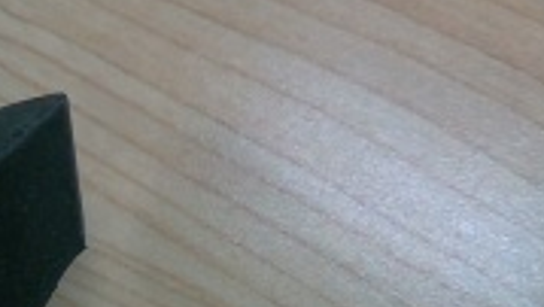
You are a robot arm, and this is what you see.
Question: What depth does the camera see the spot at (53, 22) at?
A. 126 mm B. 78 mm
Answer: A.

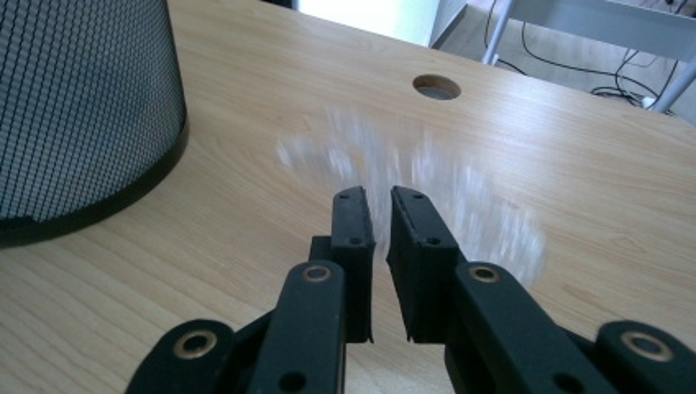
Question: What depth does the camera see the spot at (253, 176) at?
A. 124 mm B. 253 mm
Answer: B.

